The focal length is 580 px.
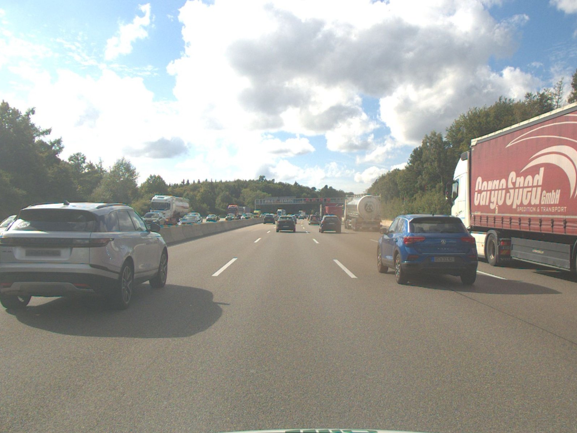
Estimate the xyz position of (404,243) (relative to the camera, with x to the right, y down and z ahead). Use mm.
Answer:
(2596, 585, 13006)

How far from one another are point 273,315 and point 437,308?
2832 millimetres

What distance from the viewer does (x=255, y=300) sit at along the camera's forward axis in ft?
34.8

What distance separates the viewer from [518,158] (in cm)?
1648

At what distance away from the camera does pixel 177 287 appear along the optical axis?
1233 cm

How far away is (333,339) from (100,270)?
10.7 feet

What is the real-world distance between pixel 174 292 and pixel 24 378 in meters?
5.36

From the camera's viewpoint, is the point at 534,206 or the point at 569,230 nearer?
the point at 569,230

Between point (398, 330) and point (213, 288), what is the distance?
17.2ft

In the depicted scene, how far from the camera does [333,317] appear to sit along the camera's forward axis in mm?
8836

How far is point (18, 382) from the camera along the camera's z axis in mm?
5500

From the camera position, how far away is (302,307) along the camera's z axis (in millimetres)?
9750

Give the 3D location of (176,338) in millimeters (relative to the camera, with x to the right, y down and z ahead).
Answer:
(-1399, 1454, 7340)

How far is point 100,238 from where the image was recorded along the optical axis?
8162 millimetres

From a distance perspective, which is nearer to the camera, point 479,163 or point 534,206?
point 534,206

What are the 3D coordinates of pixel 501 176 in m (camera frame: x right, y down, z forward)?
(6.52, -1.15, 17.68)

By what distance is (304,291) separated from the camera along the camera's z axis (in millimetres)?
11990

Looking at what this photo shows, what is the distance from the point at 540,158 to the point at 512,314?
7245mm

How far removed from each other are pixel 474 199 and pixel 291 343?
15006mm

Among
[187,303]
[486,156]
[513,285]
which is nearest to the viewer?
[187,303]

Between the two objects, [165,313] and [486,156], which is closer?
[165,313]

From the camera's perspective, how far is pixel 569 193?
43.9 ft

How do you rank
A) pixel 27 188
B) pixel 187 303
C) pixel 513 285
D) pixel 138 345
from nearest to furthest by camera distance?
1. pixel 138 345
2. pixel 187 303
3. pixel 513 285
4. pixel 27 188
